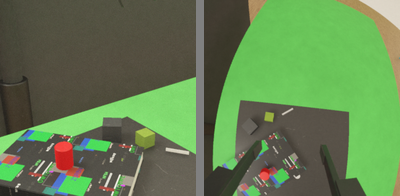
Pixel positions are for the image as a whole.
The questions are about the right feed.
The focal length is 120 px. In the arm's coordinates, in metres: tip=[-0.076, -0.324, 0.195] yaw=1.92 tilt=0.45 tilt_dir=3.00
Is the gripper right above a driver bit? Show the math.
Driver bit: at (287, 111)
Spot straight below the gripper: (279, 137)
Error right in the picture: about 0.023 m
Error up in the picture: about 0.090 m
Picture right, in the arm's axes = (cos(yaw), sin(yaw)) = (cos(1.92), sin(1.92)) = (-0.342, 0.940)
Picture up, in the arm's axes = (-sin(yaw), cos(yaw)) = (-0.940, -0.342)
Move = error right * picture right + error up * picture up = 0.023 * (-0.342, 0.940) + 0.090 * (-0.940, -0.342) = (-0.092, -0.009) m
Target = tip + move = (-0.076, -0.324) + (-0.092, -0.009) = (-0.168, -0.333) m
Distance to move = sqrt((-0.092)^2 + (-0.009)^2) = 0.092 m
Lined up (within 0.02 m)? 0.092 >= 0.02, so no
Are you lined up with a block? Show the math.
Block: at (250, 126)
Spot straight below the gripper: (279, 137)
Error right in the picture: about -0.096 m
Error up in the picture: about 0.025 m
Picture right, in the arm's axes = (cos(yaw), sin(yaw)) = (cos(1.92), sin(1.92)) = (-0.342, 0.940)
Picture up, in the arm's axes = (-sin(yaw), cos(yaw)) = (-0.940, -0.342)
Move = error right * picture right + error up * picture up = -0.096 * (-0.342, 0.940) + 0.025 * (-0.940, -0.342) = (0.009, -0.099) m
Target = tip + move = (-0.076, -0.324) + (0.009, -0.099) = (-0.067, -0.423) m
Distance to move = sqrt(0.009^2 + (-0.099)^2) = 0.099 m
Lined up (within 0.02 m)? 0.099 >= 0.02, so no
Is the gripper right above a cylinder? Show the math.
Cylinder: at (264, 174)
Spot straight below the gripper: (279, 137)
Error right in the picture: about -0.041 m
Error up in the picture: about -0.117 m
Picture right, in the arm's axes = (cos(yaw), sin(yaw)) = (cos(1.92), sin(1.92)) = (-0.342, 0.940)
Picture up, in the arm's axes = (-sin(yaw), cos(yaw)) = (-0.940, -0.342)
Move = error right * picture right + error up * picture up = -0.041 * (-0.342, 0.940) + (-0.117) * (-0.940, -0.342) = (0.124, 0.001) m
Target = tip + move = (-0.076, -0.324) + (0.124, 0.001) = (0.048, -0.323) m
Distance to move = sqrt(0.124^2 + 0.001^2) = 0.124 m
Lined up (within 0.02 m)? 0.124 >= 0.02, so no
